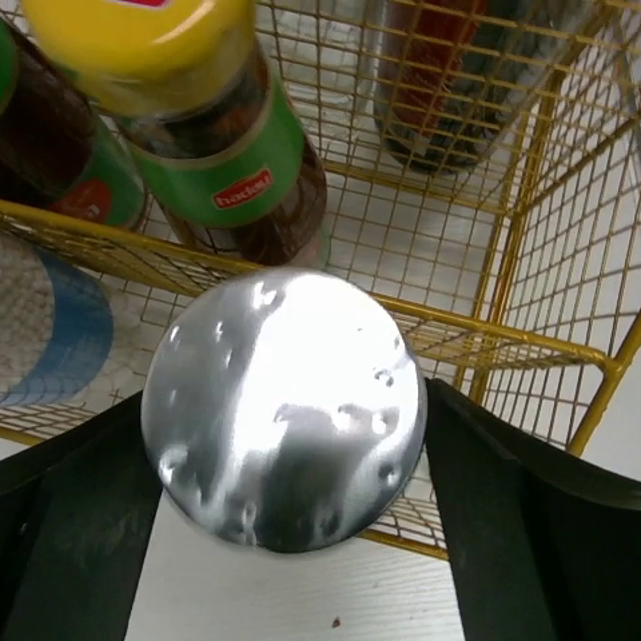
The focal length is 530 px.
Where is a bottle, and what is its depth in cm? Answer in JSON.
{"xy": [187, 87], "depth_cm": 7.8}
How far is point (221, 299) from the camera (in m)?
0.103
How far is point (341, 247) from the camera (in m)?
0.290
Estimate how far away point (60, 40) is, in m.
0.070
